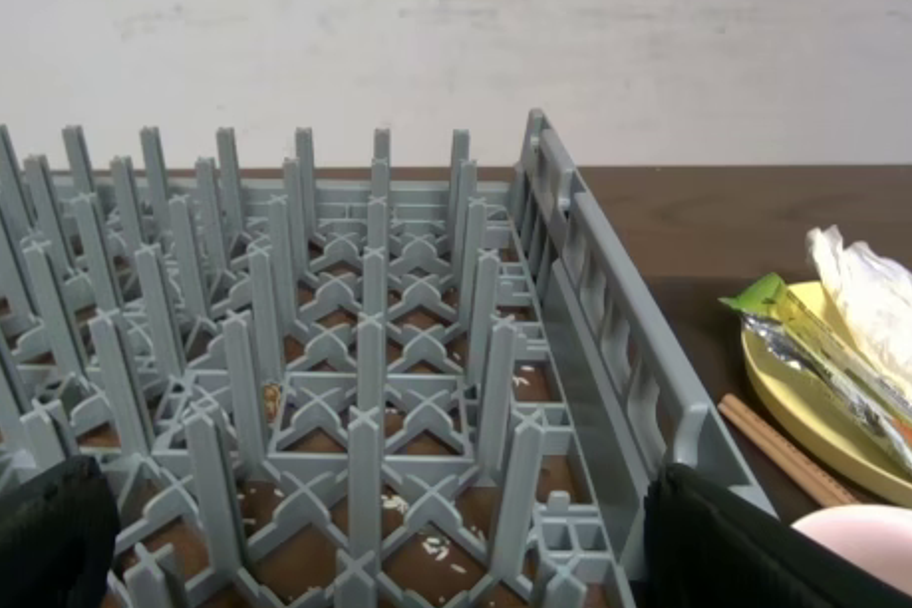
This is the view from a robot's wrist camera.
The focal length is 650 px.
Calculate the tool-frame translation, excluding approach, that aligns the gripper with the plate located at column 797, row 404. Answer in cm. The gripper should go 21.1 cm to the right and 13.4 cm down.
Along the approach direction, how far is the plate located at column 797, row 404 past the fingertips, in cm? 19.0 cm.
